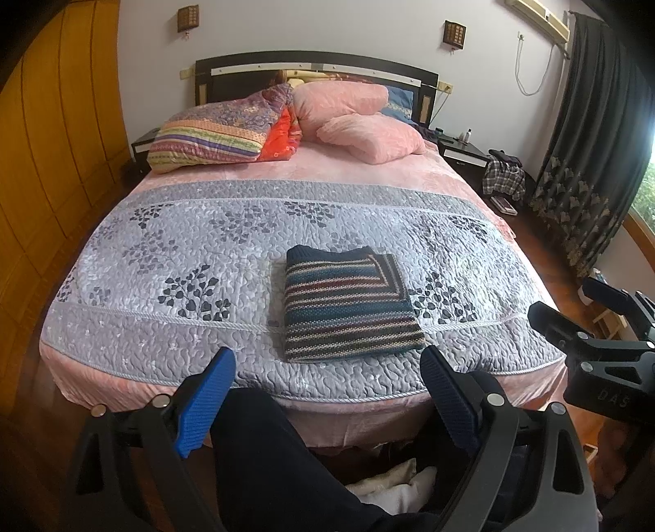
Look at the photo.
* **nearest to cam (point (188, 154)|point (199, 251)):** point (199, 251)
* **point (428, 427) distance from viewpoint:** 19 inches
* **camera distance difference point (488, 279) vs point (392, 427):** 6 inches
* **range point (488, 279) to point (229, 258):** 29 inches
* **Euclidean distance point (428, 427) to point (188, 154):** 50 inches
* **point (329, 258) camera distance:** 22 inches
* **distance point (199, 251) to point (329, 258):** 14 inches
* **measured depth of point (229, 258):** 24 inches
